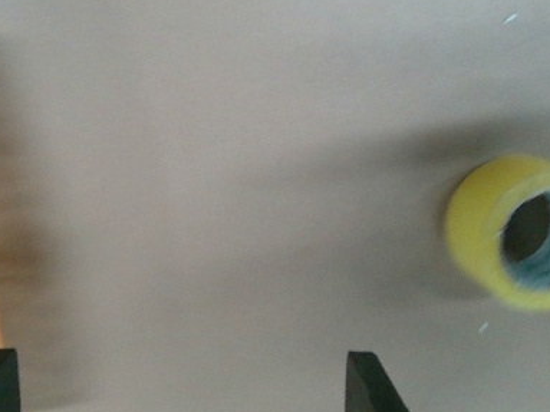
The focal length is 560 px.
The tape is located 0.389 meters from the end effector's fingertips.
